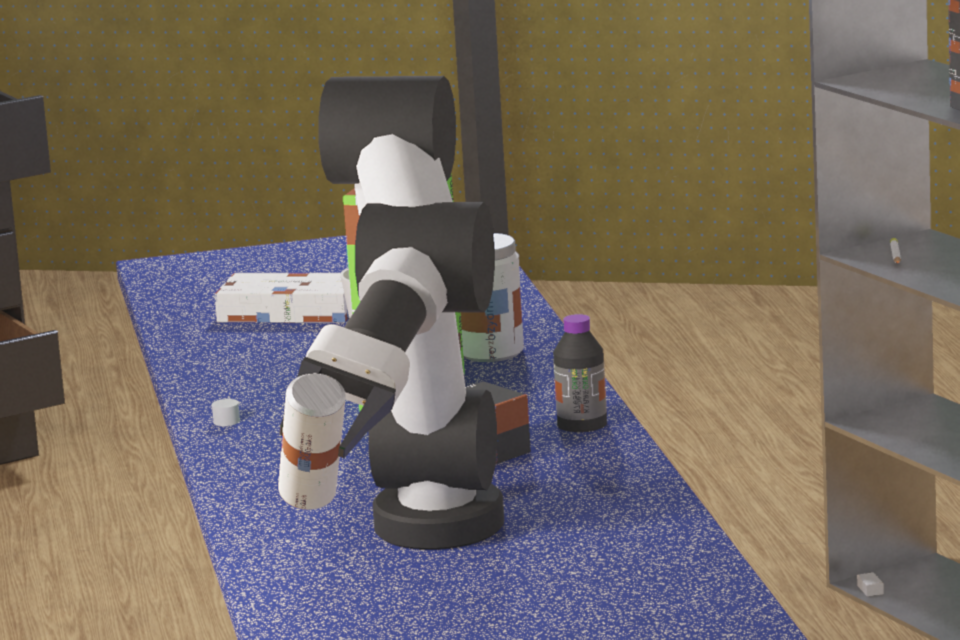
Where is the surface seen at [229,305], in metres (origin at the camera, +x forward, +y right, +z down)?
(4.218, -0.325, -0.019)

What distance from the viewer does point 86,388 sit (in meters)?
5.992

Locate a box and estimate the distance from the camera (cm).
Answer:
[282, 298], 420.1 cm

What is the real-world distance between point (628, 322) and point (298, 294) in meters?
2.049

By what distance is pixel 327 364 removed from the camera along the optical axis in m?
3.027

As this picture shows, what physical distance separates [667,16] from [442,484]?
2948 millimetres

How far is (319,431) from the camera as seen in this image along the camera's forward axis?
9.589 feet

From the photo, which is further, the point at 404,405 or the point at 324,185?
the point at 324,185

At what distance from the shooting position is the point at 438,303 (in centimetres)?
309.6

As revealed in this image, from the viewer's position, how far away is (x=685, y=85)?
6272mm

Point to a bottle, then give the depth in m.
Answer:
(579, 378), 3.716 m

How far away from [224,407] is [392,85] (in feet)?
2.406

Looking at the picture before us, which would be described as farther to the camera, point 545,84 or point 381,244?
point 545,84

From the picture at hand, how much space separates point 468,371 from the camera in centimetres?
397.3

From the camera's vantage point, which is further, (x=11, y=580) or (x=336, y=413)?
(x=11, y=580)

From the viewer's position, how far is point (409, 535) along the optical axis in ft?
11.187

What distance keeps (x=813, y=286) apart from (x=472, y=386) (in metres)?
2.711

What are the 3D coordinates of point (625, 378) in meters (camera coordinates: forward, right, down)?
(5.861, 0.262, 0.105)

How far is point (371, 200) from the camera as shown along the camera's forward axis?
10.425 feet
